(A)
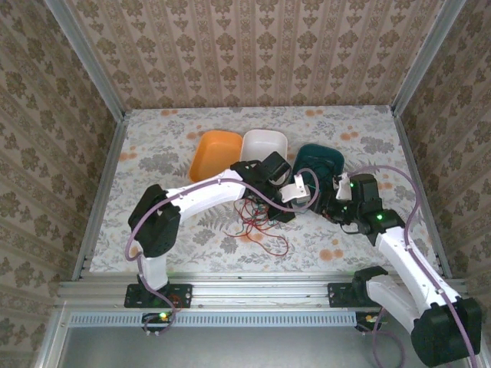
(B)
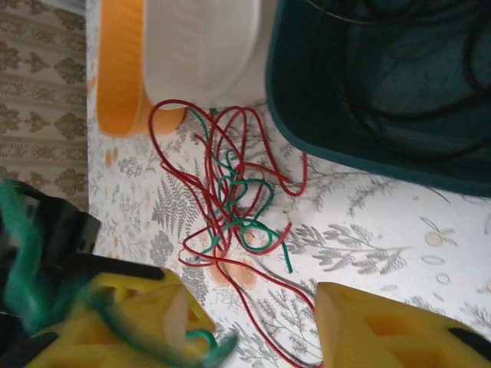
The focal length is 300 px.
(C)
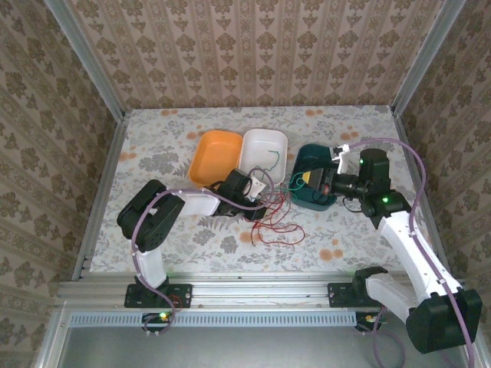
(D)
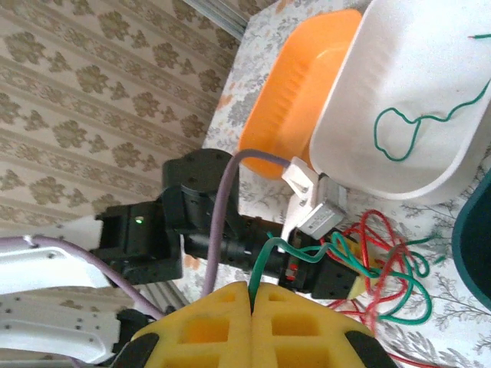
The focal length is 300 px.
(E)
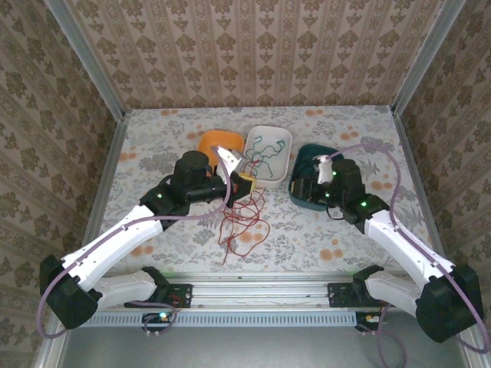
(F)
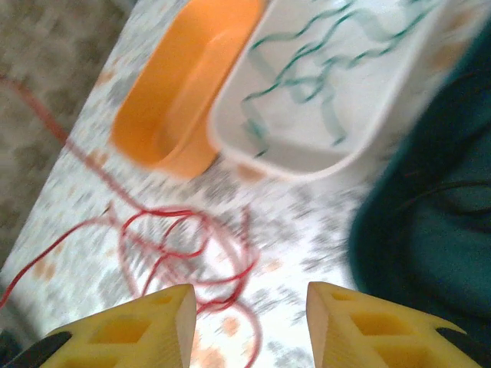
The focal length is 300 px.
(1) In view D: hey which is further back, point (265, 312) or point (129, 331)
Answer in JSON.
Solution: {"estimate": "point (129, 331)"}
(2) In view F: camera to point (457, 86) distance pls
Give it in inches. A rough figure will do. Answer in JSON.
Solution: {"estimate_in": 7}
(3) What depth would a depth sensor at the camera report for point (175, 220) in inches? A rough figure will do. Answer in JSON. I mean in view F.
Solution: {"estimate_in": 14}
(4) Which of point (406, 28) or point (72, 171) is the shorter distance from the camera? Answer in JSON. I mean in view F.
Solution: {"estimate": "point (406, 28)"}
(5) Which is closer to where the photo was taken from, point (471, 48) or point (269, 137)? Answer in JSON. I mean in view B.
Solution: {"estimate": "point (471, 48)"}
